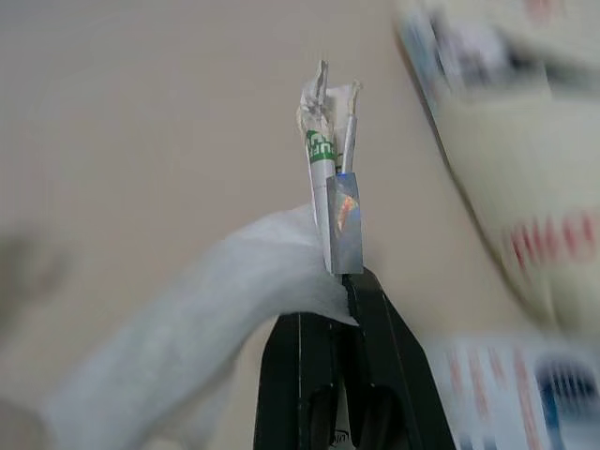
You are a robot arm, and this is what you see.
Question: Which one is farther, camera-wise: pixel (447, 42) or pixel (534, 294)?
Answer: pixel (447, 42)

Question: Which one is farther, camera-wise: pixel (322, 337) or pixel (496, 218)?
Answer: pixel (496, 218)

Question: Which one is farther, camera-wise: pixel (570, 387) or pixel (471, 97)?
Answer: pixel (471, 97)

